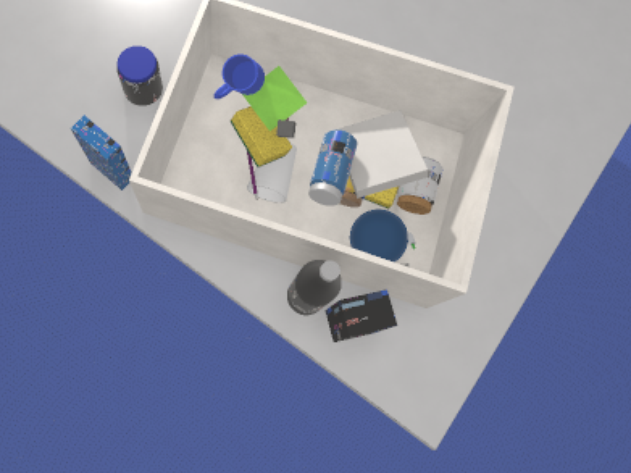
estimated depth of the cup at [275, 178]	4.2 feet
estimated depth of point [254, 102]	4.0 feet
estimated depth of point [365, 249]	4.4 feet
estimated depth of point [191, 96]	4.3 feet
estimated depth of the tile at [276, 99]	4.0 feet
estimated depth of the bottle at [315, 286]	3.6 feet
the jar at [333, 168] depth	3.8 feet
depth at point [321, 96]	4.6 feet
